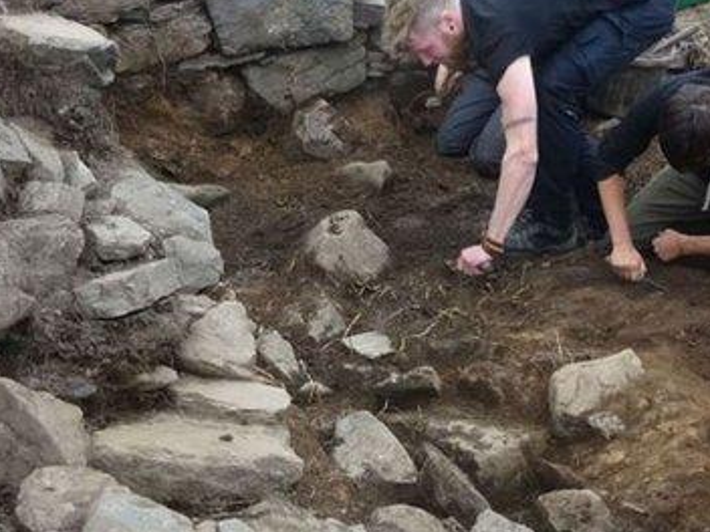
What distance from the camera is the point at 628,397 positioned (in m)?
4.94

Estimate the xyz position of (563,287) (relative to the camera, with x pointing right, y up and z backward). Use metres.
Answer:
(0.81, -0.08, -5.86)

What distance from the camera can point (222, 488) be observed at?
4.00 m

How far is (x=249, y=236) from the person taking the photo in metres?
6.46

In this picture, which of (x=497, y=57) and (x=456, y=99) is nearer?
(x=497, y=57)

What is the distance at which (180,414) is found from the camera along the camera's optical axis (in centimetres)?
445

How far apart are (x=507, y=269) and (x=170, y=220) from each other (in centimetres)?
133

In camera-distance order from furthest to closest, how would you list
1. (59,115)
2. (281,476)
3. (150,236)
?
(59,115), (150,236), (281,476)

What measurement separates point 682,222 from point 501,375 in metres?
1.18

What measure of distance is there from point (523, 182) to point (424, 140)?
5.97 ft

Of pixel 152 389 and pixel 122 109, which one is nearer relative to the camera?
pixel 152 389

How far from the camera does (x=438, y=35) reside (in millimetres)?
5518

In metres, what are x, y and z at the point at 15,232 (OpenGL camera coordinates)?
(-1.02, 0.10, -4.85)

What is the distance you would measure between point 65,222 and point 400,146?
8.77 feet

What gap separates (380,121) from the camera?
24.5 feet

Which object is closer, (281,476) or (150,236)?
(281,476)

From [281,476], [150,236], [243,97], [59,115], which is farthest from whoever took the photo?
[243,97]

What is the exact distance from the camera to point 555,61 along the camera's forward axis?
19.1ft

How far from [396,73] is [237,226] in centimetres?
141

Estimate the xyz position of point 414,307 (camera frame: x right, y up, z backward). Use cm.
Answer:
(23, -16, -584)

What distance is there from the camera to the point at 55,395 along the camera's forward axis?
430 cm

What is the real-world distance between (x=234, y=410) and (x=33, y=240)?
0.86 metres

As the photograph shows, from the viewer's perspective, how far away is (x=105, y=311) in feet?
15.6
